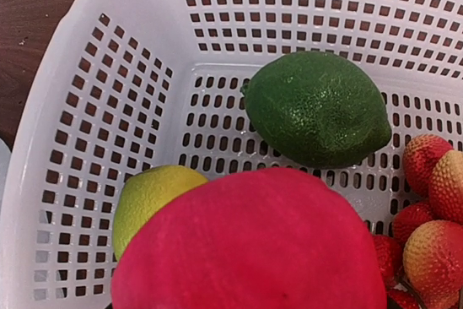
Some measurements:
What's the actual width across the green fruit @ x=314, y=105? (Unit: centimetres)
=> Probably around 6.6 cm.
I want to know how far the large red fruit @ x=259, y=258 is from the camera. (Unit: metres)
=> 0.061 m or so.
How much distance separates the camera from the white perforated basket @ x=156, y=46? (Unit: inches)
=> About 7.3 in.
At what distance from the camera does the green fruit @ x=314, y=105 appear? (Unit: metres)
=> Roughly 0.138 m.
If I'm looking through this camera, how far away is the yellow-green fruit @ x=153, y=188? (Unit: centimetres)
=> Approximately 13.1 cm.
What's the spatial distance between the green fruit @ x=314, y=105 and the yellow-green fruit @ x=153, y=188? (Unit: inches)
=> Best guess: 3.5 in.
